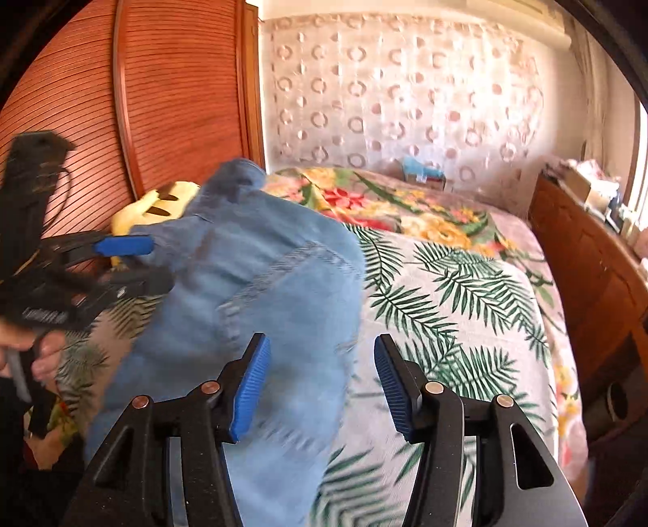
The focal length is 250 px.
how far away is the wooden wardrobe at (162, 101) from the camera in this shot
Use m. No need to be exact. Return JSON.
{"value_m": 0.62}

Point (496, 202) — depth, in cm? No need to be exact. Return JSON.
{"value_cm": 162}

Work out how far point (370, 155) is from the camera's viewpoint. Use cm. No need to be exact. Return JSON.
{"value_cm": 187}

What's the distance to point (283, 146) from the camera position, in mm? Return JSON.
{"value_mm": 2076}

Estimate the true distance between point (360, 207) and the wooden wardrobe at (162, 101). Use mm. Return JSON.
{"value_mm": 907}

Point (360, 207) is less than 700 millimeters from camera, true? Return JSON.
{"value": false}

